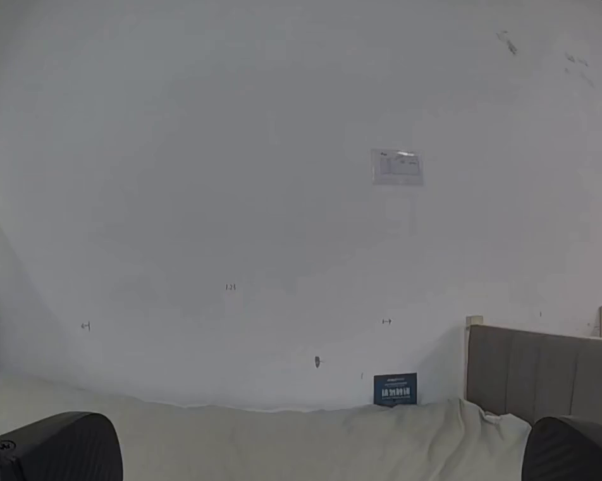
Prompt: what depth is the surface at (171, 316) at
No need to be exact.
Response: It's roughly 136 centimeters from the lens.

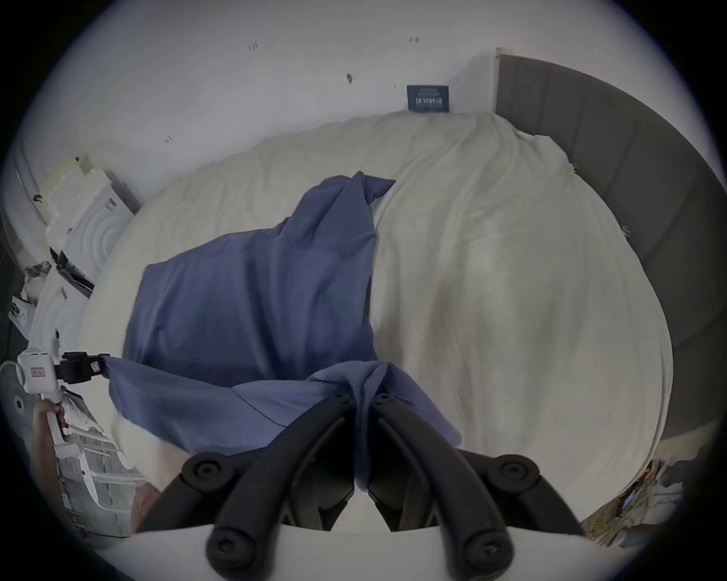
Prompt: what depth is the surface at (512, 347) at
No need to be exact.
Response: It's roughly 19 centimeters from the lens.

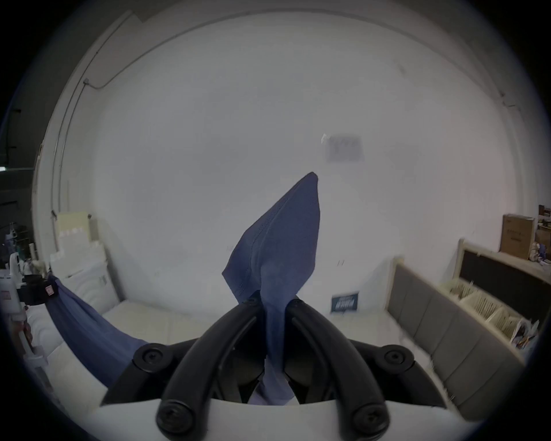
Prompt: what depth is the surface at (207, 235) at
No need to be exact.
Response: It's roughly 89 centimeters from the lens.

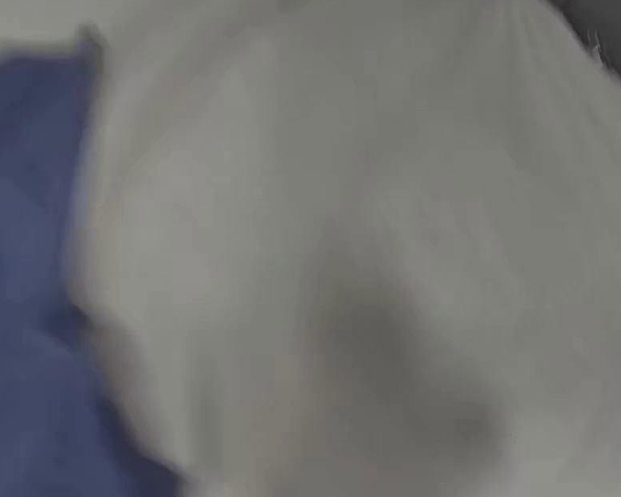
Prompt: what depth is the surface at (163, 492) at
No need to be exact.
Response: It's roughly 19 centimeters from the lens.

